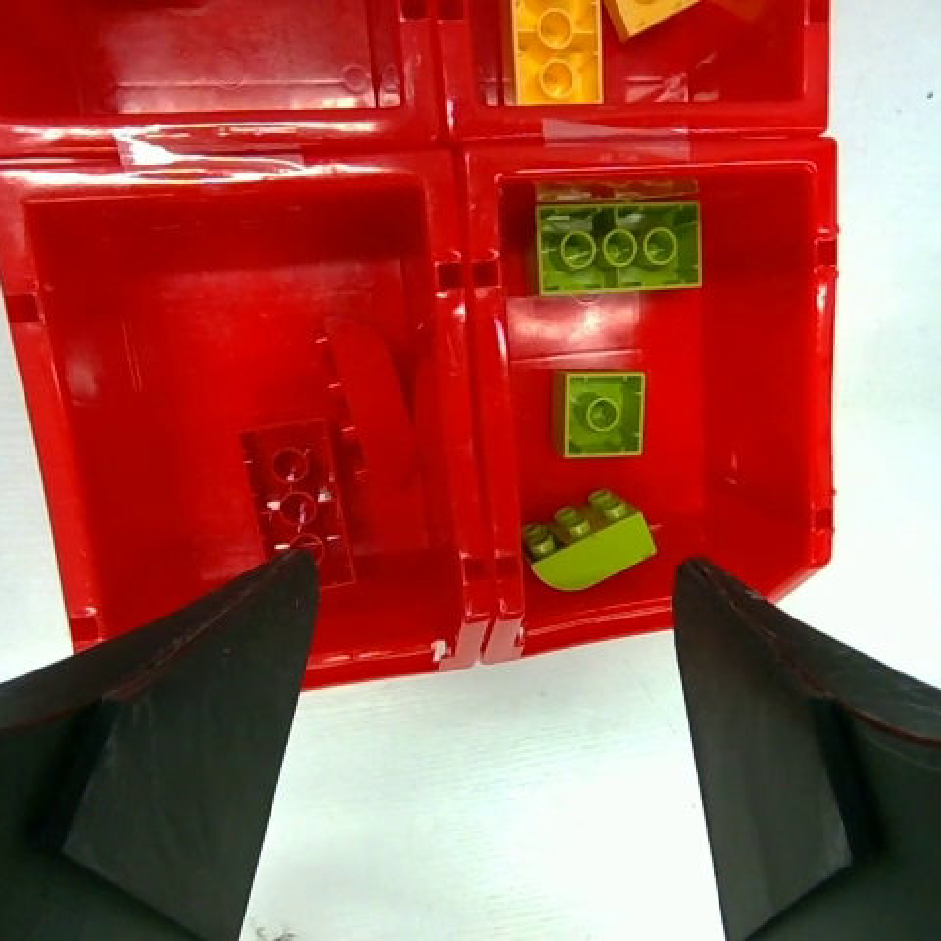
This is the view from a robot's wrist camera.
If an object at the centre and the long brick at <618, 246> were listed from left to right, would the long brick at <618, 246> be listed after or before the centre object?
After.
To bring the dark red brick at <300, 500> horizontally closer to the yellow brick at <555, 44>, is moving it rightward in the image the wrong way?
No.
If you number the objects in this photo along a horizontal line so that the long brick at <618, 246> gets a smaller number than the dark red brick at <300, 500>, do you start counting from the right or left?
Right.
